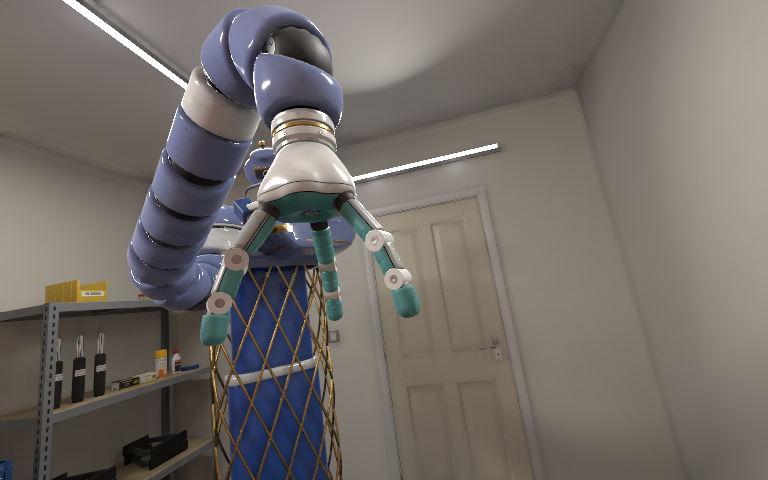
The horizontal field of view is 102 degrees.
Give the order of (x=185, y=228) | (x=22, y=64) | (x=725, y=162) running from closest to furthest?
1. (x=185, y=228)
2. (x=725, y=162)
3. (x=22, y=64)

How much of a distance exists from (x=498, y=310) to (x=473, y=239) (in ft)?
1.582

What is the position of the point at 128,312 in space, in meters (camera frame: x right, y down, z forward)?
(-1.831, 0.520, 2.245)

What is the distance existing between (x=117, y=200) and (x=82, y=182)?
0.767ft

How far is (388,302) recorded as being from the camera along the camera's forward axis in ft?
7.128

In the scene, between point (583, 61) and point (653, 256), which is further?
point (583, 61)

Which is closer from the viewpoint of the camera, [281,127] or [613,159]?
[281,127]

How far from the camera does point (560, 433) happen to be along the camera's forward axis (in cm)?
181.4

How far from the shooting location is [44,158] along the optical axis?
193.3cm

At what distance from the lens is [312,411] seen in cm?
113.3

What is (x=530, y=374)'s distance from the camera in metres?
1.897

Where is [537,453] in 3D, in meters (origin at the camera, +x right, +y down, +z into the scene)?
(0.889, 1.237, 1.815)

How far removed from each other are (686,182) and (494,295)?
107.9 centimetres

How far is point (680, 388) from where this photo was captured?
1574 mm

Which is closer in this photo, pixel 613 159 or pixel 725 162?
pixel 725 162

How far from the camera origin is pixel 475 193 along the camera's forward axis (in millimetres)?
2129

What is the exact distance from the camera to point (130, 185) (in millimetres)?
2434

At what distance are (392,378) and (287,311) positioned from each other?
1.203 metres

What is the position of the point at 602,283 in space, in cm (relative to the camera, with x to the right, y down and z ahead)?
(131.1, 26.1, 187.9)

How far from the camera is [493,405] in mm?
1927

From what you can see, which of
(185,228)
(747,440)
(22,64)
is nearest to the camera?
(185,228)

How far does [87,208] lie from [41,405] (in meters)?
1.283

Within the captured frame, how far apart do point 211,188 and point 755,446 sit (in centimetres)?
201.6
